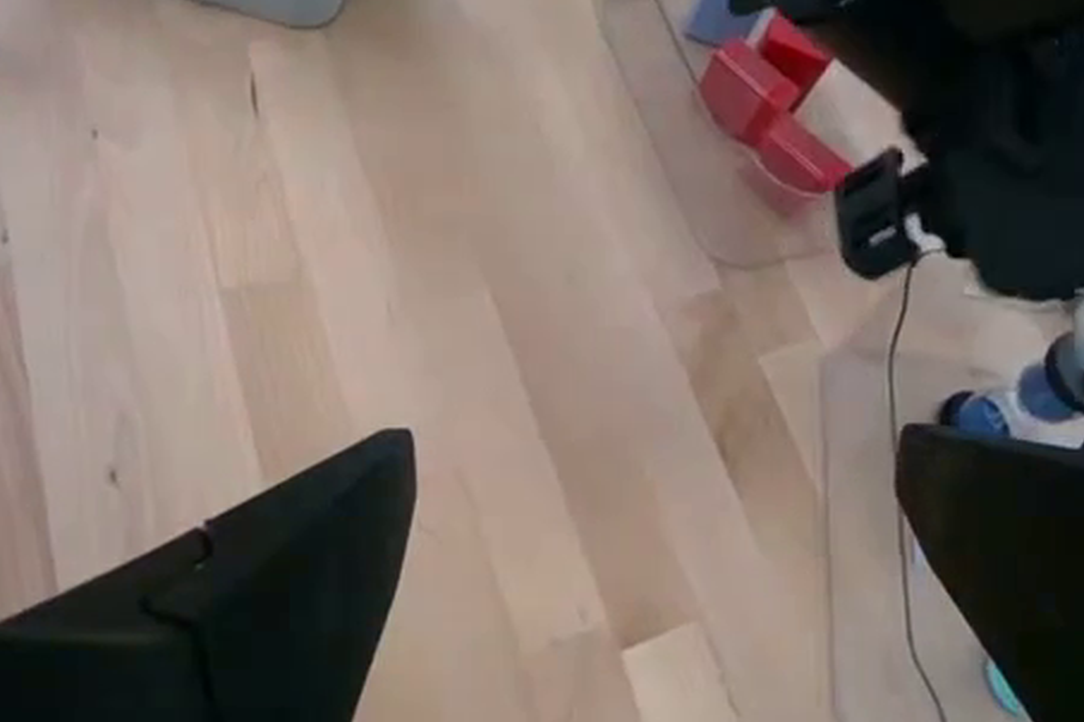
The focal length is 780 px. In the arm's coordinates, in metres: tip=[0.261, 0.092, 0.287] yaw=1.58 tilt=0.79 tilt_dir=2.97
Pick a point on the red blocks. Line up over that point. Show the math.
Red blocks: at (771, 99)
Going straight down, the gripper lands at: (502, 615)
Offset right in the image ~ 0.150 m
Offset up in the image ~ 0.308 m
Image right, in the arm's axes = (cos(yaw), sin(yaw)) = (cos(1.58), sin(1.58)) = (-0.009, 1.000)
Image up, in the arm's axes = (-sin(yaw), cos(yaw)) = (-1.000, -0.009)
Move = offset right * image right + offset up * image up = 0.150 * (-0.009, 1.000) + 0.308 * (-1.000, -0.009) = (-0.309, 0.147) m
New position = tip + move = (0.261, 0.092) + (-0.309, 0.147) = (-0.048, 0.239) m
Length of the move = sqrt((-0.309)**2 + 0.147**2) = 0.342 m
Lined up already (within 0.02 m)? 0.342 >= 0.02, so no
